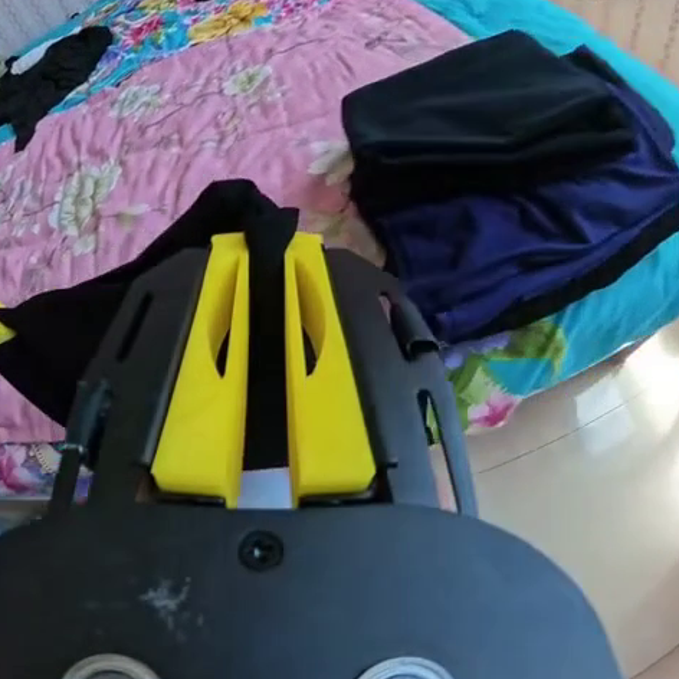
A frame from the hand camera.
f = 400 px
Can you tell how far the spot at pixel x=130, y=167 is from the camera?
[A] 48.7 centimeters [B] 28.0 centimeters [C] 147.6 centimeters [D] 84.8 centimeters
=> [A] 48.7 centimeters
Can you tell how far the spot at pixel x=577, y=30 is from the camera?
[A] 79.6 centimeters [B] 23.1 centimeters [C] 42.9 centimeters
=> [C] 42.9 centimeters
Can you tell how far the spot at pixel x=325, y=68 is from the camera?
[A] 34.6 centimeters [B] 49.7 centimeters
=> [B] 49.7 centimeters
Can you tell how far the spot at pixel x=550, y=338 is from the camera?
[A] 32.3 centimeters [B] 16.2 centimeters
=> [A] 32.3 centimeters
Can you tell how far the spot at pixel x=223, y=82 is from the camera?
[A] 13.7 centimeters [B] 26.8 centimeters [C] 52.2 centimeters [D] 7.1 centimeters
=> [C] 52.2 centimeters
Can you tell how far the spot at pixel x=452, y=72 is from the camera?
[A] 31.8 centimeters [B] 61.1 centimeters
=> [A] 31.8 centimeters
